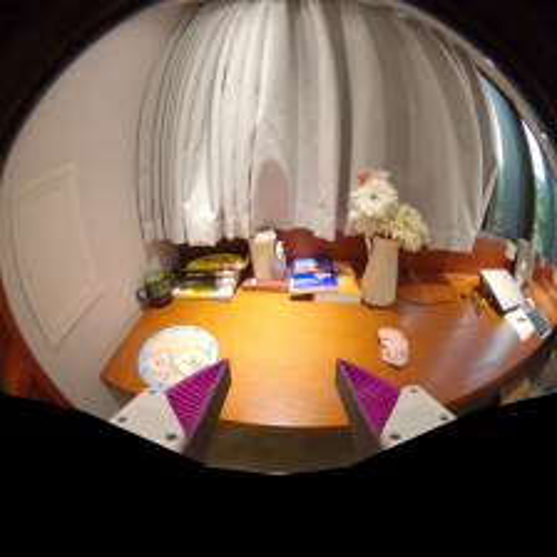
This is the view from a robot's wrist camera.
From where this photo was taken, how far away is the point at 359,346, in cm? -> ~48.7 centimeters
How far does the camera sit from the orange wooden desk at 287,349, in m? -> ~0.495 meters
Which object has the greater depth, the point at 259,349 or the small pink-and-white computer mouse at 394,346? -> The point at 259,349
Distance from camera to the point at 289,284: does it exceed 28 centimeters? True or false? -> True
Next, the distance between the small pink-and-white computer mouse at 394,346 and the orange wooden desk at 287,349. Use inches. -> ~9.9 inches
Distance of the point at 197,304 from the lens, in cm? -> ~65.7 centimeters
